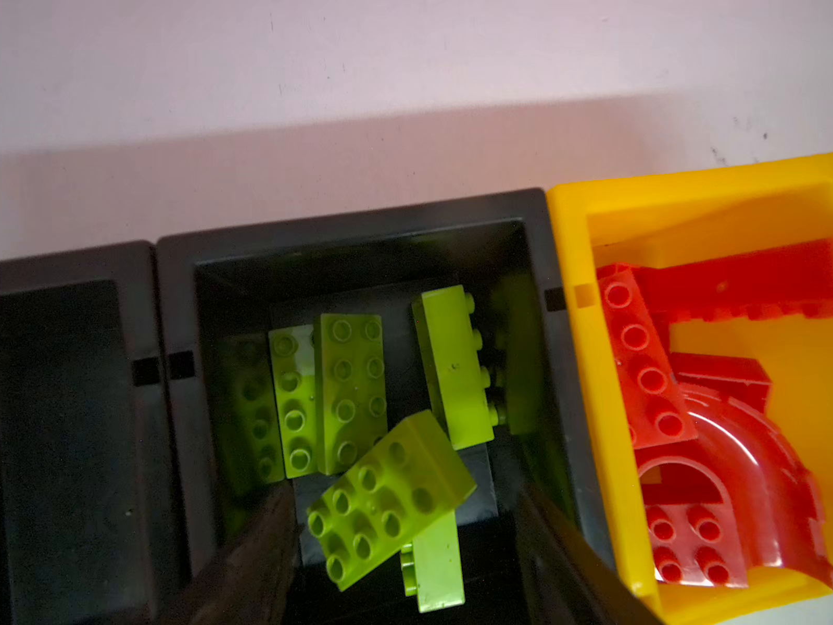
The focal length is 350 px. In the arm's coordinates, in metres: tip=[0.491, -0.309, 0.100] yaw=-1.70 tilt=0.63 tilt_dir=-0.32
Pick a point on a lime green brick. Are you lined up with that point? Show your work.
Lime green brick: at (410, 480)
Where the gripper would land if lowered straight down: (388, 469)
Error right in the image ≈ 0.008 m
Error up in the image ≈ -0.004 m
Image right, in the arm's axes = (cos(yaw), sin(yaw)) = (cos(-1.70), sin(-1.70)) = (-0.129, -0.992)
Image up, in the arm's axes = (-sin(yaw), cos(yaw)) = (0.992, -0.129)
Move = error right * image right + error up * image up = 0.008 * (-0.129, -0.992) + (-0.004) * (0.992, -0.129) = (-0.005, -0.007) m
Goal = tip + move = (0.491, -0.309) + (-0.005, -0.007) = (0.486, -0.316) m
Distance to move = sqrt((-0.005)^2 + (-0.007)^2) = 0.009 m
Lined up (within 0.02 m)? 0.009 < 0.02, so yes
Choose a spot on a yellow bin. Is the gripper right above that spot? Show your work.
Yellow bin: at (698, 215)
Where the gripper would land if lowered straight down: (388, 469)
Error right in the image ≈ 0.117 m
Error up in the image ≈ 0.087 m
Image right, in the arm's axes = (cos(yaw), sin(yaw)) = (cos(-1.70), sin(-1.70)) = (-0.129, -0.992)
Image up, in the arm's axes = (-sin(yaw), cos(yaw)) = (0.992, -0.129)
Move = error right * image right + error up * image up = 0.117 * (-0.129, -0.992) + 0.087 * (0.992, -0.129) = (0.071, -0.127) m
Goal = tip + move = (0.491, -0.309) + (0.071, -0.127) = (0.562, -0.436) m
Distance to move = sqrt(0.071^2 + (-0.127)^2) = 0.145 m
Lined up (within 0.02 m)? 0.145 >= 0.02, so no
